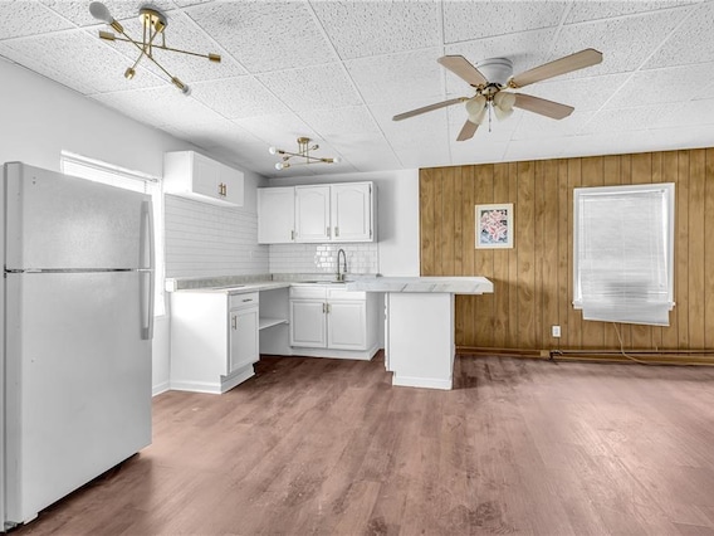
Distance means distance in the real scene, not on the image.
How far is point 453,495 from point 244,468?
3.80ft

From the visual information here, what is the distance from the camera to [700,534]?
1.58 m

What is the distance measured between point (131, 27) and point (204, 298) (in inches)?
85.3

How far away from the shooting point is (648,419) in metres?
2.77

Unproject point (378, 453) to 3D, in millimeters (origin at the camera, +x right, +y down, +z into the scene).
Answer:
(138, 1132, 2360)

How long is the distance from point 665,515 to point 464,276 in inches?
132

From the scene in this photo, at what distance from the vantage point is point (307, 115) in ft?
10.7

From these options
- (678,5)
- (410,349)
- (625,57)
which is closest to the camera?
(678,5)

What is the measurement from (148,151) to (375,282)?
2.35 m

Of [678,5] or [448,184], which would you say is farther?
[448,184]

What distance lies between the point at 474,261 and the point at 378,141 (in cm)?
199

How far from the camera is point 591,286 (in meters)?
4.43

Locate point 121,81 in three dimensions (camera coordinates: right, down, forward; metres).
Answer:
(-1.59, -1.26, 2.69)

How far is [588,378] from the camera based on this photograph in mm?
3819

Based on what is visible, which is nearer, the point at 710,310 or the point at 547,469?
the point at 547,469

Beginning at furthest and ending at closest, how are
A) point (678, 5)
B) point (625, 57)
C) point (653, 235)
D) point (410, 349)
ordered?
point (653, 235) → point (410, 349) → point (625, 57) → point (678, 5)

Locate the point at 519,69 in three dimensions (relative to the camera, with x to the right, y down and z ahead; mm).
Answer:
(1062, -1288, 2473)

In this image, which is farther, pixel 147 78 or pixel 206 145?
pixel 206 145

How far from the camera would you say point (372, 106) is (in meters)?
3.06

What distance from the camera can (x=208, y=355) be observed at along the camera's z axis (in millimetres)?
3568

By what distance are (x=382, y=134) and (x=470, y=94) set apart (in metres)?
1.06

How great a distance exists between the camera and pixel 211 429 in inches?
109

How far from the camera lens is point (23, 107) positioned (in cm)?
254
